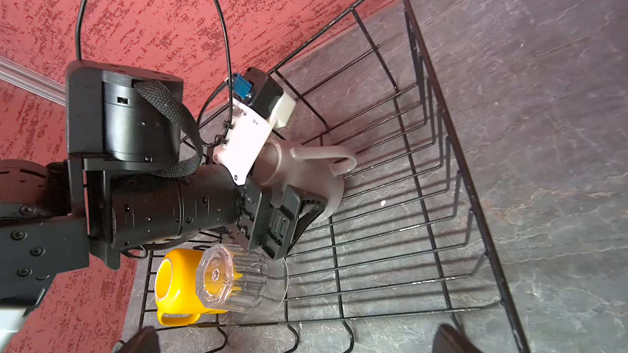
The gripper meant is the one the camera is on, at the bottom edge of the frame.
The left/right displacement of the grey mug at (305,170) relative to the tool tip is 1.2 cm right.
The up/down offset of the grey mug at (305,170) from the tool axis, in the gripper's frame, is 3.2 cm down.
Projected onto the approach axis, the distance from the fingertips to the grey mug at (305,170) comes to 21.0 cm.
